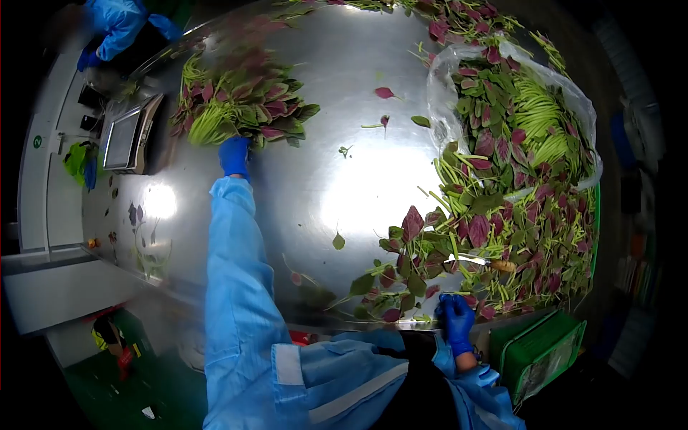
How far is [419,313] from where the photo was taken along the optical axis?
47.9cm

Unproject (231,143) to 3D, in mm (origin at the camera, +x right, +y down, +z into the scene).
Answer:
(-245, -156, 460)

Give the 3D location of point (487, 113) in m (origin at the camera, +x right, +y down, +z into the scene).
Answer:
(0.335, -0.215, 0.373)

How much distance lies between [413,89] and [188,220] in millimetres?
750

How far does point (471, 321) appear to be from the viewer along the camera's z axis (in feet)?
1.302

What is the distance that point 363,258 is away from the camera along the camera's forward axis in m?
0.493

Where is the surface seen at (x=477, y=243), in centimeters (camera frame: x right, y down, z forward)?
(32.1, 7.5, 42.4)

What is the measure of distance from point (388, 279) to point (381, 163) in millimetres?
267

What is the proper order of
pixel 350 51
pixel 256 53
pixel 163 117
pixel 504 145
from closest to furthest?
pixel 504 145 → pixel 256 53 → pixel 350 51 → pixel 163 117

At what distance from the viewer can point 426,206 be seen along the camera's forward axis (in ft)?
1.546

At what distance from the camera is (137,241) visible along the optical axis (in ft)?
2.094

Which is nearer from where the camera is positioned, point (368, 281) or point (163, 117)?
point (368, 281)

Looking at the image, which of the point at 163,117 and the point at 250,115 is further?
the point at 163,117

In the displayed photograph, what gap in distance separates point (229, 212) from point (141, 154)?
631mm

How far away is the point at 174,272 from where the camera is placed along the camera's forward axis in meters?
0.597

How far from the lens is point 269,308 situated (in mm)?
268

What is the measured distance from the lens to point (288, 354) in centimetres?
19.1

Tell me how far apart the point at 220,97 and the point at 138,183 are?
1.885ft

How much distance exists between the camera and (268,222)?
53.6 centimetres

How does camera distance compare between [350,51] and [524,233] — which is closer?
[524,233]

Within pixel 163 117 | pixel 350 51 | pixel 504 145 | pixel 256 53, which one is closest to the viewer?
pixel 504 145

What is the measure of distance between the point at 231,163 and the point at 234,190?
84 mm

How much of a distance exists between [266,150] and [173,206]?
0.398 m
